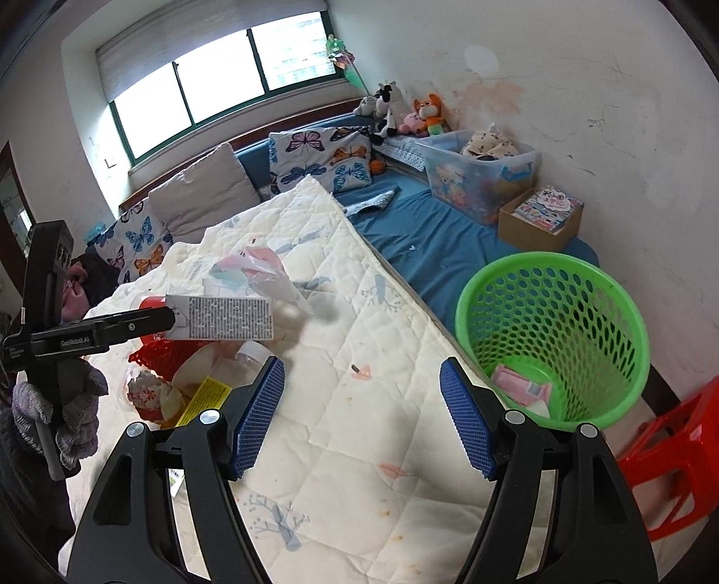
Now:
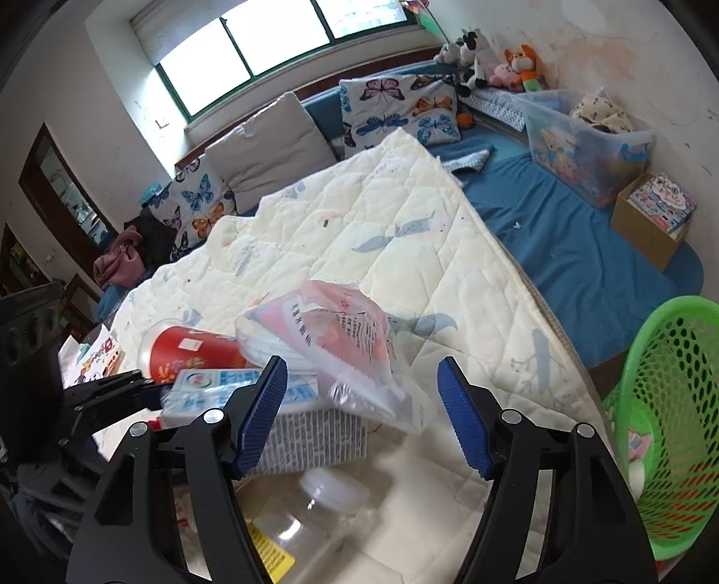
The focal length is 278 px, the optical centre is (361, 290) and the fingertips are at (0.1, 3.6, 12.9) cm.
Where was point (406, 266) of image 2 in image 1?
[301, 255]
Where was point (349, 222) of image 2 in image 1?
[269, 239]
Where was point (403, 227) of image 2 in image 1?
[303, 238]
